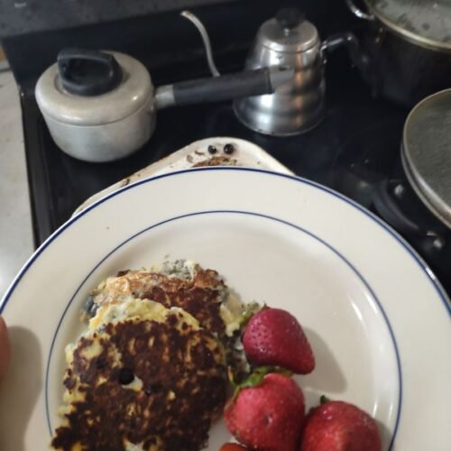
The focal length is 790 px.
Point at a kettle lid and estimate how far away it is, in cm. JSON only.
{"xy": [288, 32], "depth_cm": 107.3}
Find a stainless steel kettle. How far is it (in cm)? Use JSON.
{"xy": [306, 79], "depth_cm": 109.9}
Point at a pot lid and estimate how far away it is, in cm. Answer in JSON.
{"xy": [93, 87], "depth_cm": 101.6}
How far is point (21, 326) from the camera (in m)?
0.896
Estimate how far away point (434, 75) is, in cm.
107.8
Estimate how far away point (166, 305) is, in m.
0.915
